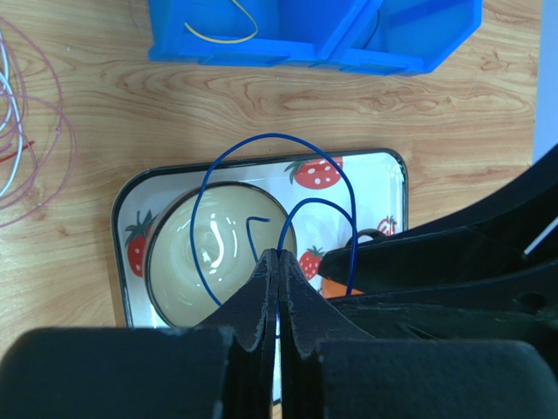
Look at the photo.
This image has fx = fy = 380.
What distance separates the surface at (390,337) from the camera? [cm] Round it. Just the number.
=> 15
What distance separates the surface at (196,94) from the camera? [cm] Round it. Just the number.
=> 34
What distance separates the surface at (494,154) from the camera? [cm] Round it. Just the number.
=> 62
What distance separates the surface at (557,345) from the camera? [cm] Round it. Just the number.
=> 12
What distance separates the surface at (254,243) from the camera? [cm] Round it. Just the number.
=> 35
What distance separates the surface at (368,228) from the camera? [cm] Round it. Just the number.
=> 47
